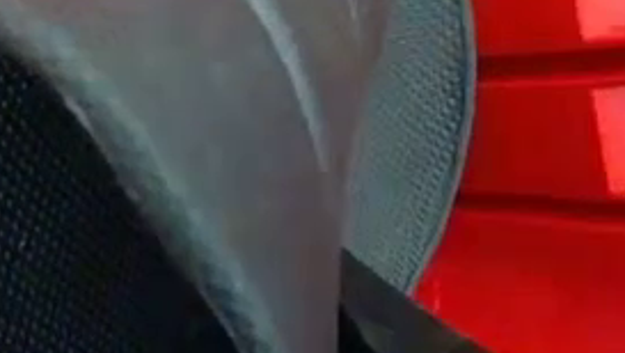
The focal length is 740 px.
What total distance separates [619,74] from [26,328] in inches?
4.70

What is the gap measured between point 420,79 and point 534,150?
36 millimetres

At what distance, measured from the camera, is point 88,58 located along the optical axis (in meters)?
0.054

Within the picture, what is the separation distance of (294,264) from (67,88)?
26mm

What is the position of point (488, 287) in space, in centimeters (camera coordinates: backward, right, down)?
(-18.5, 4.1, 2.6)

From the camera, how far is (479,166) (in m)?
0.180

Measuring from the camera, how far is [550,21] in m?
0.156

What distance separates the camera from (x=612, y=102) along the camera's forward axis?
155 millimetres

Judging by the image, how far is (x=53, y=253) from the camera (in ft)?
0.341

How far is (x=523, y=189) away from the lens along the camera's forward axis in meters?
0.174

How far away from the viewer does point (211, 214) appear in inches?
2.28

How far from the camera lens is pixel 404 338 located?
76mm

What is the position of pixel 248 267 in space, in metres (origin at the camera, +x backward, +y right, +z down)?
(-0.061, -0.005, 0.007)

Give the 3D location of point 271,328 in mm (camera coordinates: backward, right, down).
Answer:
(-62, -4, 13)

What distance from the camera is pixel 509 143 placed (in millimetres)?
172
